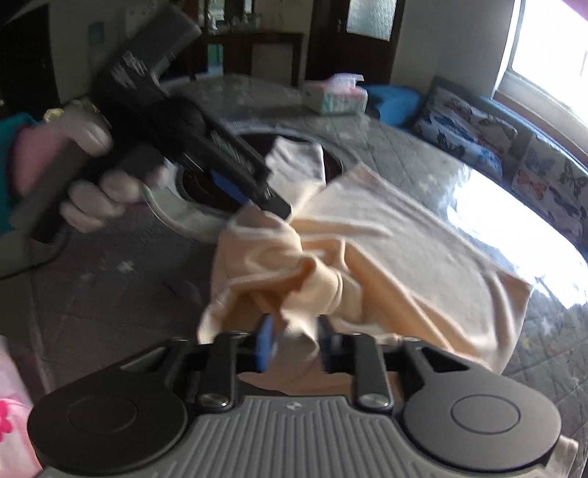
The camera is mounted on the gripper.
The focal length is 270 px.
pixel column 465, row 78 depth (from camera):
128.3 cm
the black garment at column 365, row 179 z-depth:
Not in view
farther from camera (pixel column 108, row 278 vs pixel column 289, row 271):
Pixel column 108, row 278
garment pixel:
column 404, row 228
